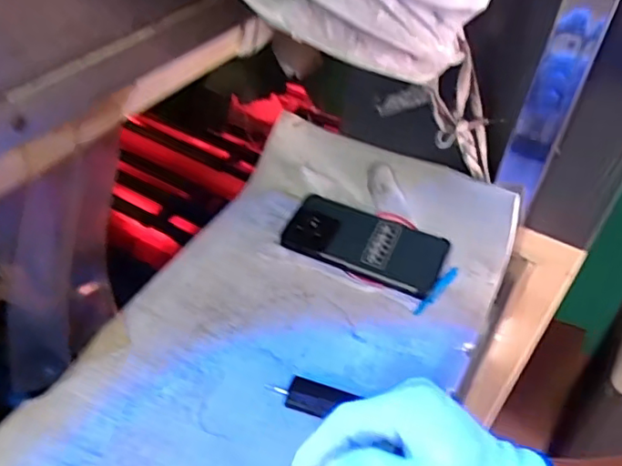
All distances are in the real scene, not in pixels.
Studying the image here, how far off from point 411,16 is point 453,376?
0.32m

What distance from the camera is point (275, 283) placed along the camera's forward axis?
1.945ft

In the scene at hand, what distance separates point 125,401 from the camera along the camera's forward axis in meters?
0.49

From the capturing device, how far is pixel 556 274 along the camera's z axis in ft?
2.19

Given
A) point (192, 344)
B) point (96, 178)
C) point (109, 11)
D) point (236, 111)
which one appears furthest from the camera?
point (236, 111)

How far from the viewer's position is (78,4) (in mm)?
375

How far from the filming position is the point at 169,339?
0.54 meters

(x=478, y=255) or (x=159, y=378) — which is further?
(x=478, y=255)

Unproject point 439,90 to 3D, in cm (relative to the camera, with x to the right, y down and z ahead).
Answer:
(11.0, -12.2, 51.7)

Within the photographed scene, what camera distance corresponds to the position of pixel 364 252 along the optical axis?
2.018 feet

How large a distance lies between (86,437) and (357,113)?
428 millimetres

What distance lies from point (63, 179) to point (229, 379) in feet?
0.71

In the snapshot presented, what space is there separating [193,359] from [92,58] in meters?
0.26

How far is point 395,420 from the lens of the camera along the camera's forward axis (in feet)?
1.23

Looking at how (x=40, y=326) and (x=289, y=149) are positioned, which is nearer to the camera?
(x=40, y=326)

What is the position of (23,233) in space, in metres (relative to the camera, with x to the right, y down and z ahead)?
(-0.201, 0.000, 0.420)

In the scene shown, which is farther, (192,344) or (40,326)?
(192,344)

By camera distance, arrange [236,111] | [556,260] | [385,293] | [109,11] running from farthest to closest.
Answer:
1. [236,111]
2. [556,260]
3. [385,293]
4. [109,11]

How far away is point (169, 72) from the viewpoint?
471 mm

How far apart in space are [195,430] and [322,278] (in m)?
0.20

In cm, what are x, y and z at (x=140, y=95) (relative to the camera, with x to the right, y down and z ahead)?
(-12.8, -10.4, 45.3)

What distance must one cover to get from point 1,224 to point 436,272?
15.71 inches

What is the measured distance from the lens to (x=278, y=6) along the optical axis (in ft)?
1.26
